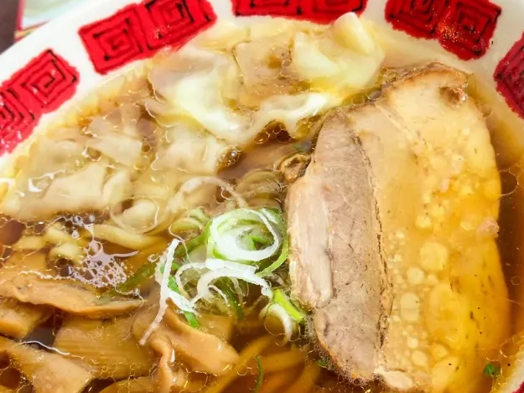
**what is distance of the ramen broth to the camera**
28.8 centimetres

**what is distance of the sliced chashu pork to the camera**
29.0 centimetres

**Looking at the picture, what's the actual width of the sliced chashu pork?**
5.7 centimetres

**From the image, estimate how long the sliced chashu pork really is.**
8.5 centimetres

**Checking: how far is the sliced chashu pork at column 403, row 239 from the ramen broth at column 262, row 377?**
5.5 centimetres

